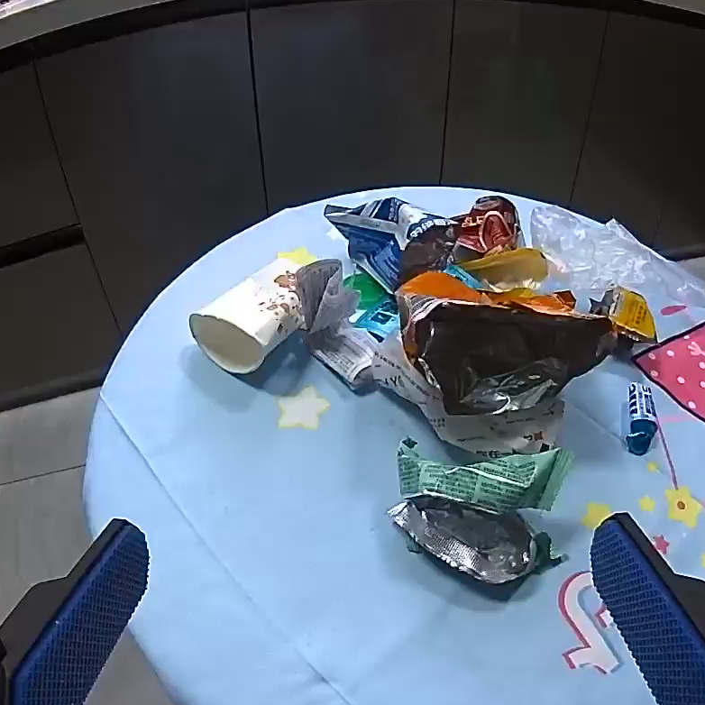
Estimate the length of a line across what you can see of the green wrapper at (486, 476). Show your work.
Actual size ≈ 9.0 cm
Endpoints: (399, 471), (562, 482)
Size in the image = √((562 − 399)² + (482 − 471)²) = 163 px
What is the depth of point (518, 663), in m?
0.263
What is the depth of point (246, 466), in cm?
34.9
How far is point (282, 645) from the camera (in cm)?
26.9
